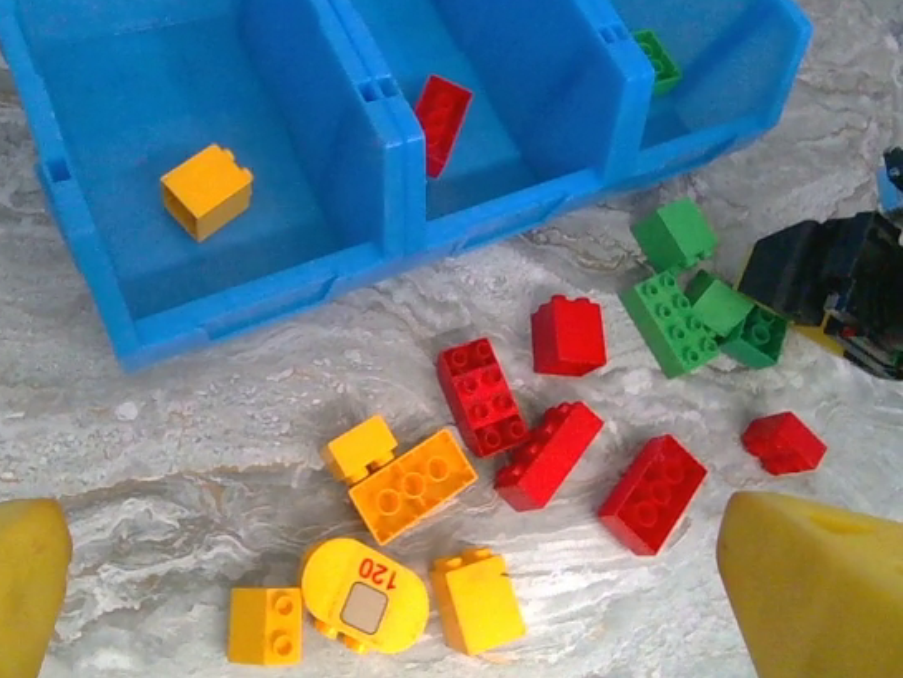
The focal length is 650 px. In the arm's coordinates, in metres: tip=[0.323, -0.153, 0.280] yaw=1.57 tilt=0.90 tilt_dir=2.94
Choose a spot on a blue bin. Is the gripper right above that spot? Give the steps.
Blue bin: at (275, 25)
Where the gripper would land: (266, 570)
Offset right in the picture ~ -0.020 m
Offset up in the picture ~ 0.286 m
Picture right, in the arm's axes = (cos(yaw), sin(yaw)) = (cos(1.57), sin(1.57)) = (0.001, 1.000)
Picture up, in the arm's axes = (-sin(yaw), cos(yaw)) = (-1.000, 0.001)
Move = offset right * picture right + offset up * picture up = -0.020 * (0.001, 1.000) + 0.286 * (-1.000, 0.001) = (-0.286, -0.020) m
Target = tip + move = (0.323, -0.153) + (-0.286, -0.020) = (0.037, -0.173) m
Distance to move = sqrt((-0.286)**2 + (-0.020)**2) = 0.287 m
Lined up (within 0.02 m)? 0.287 >= 0.02, so no
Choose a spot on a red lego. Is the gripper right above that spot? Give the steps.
Red lego: at (643, 509)
Where the gripper would land: (266, 570)
Offset right in the picture ~ 0.206 m
Offset up in the picture ~ 0.031 m
Picture right, in the arm's axes = (cos(yaw), sin(yaw)) = (cos(1.57), sin(1.57)) = (0.001, 1.000)
Picture up, in the arm's axes = (-sin(yaw), cos(yaw)) = (-1.000, 0.001)
Move = offset right * picture right + offset up * picture up = 0.206 * (0.001, 1.000) + 0.031 * (-1.000, 0.001) = (-0.031, 0.206) m
Target = tip + move = (0.323, -0.153) + (-0.031, 0.206) = (0.292, 0.053) m
Distance to move = sqrt((-0.031)**2 + 0.206**2) = 0.208 m
Lined up (within 0.02 m)? 0.208 >= 0.02, so no
